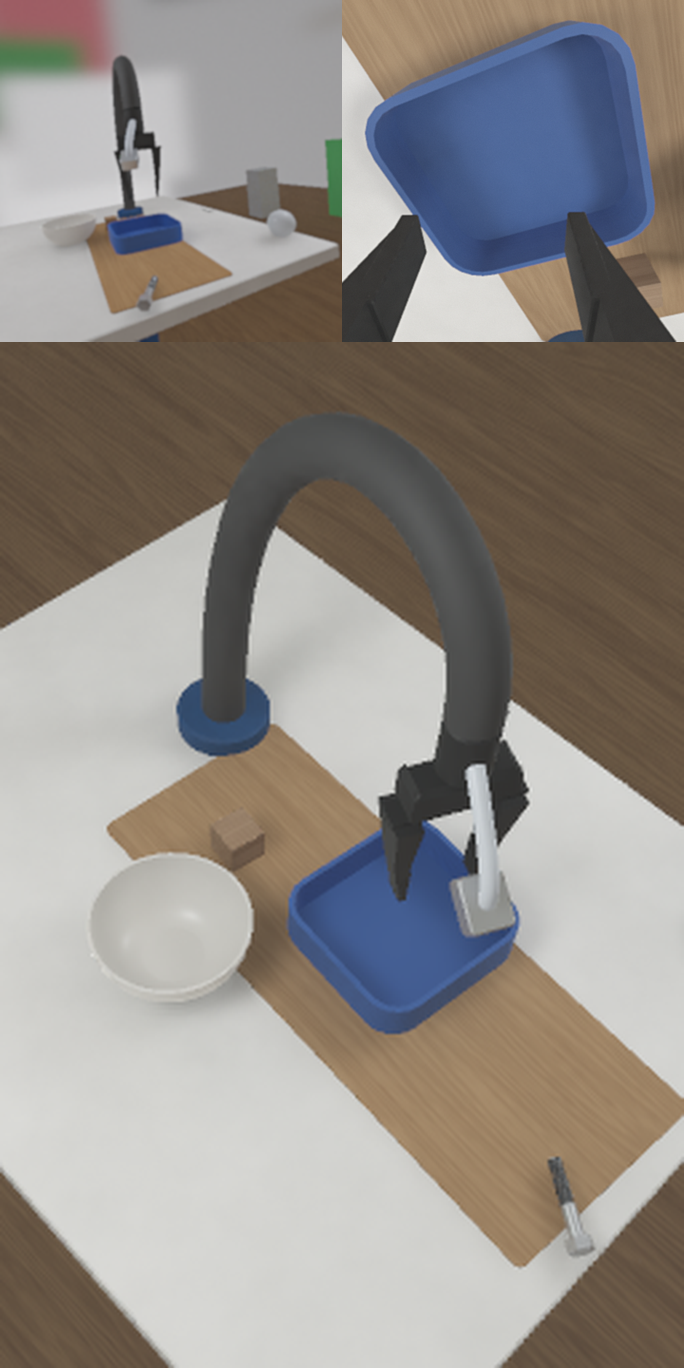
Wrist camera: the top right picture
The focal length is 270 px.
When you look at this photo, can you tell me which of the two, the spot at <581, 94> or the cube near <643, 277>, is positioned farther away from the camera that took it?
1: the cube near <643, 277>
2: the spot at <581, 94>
1

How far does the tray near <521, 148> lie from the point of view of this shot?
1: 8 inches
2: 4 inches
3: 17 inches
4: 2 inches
1

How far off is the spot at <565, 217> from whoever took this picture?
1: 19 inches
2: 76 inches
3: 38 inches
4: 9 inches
4

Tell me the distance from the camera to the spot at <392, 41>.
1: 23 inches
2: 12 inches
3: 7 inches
3

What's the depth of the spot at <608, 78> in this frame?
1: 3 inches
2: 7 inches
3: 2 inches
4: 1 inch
2

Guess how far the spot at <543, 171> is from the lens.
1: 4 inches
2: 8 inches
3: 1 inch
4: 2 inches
2

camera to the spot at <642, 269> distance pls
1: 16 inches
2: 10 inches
2

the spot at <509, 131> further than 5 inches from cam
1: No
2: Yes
2

